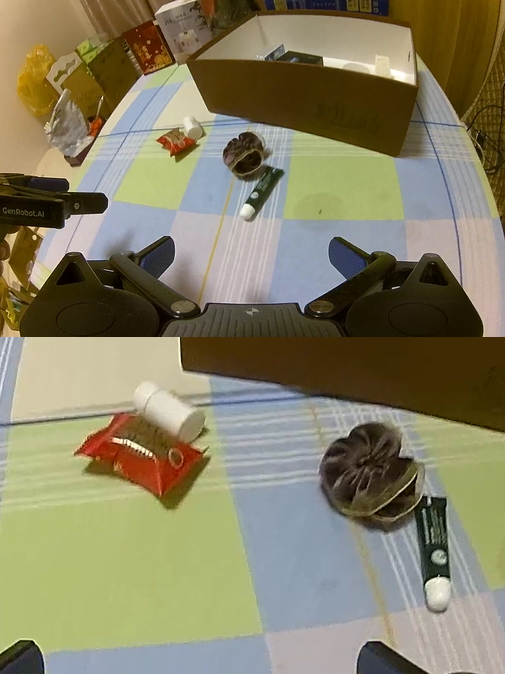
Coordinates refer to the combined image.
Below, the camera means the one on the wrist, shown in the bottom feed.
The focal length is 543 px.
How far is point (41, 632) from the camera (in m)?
0.282
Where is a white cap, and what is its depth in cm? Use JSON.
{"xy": [438, 595], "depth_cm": 28.3}
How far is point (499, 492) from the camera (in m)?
0.340
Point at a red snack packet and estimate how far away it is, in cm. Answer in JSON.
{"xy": [141, 456], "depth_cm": 32.2}
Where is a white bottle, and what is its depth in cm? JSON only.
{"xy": [169, 409], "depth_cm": 34.5}
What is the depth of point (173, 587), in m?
0.300
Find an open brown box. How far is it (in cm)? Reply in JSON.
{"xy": [394, 344], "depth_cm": 33.0}
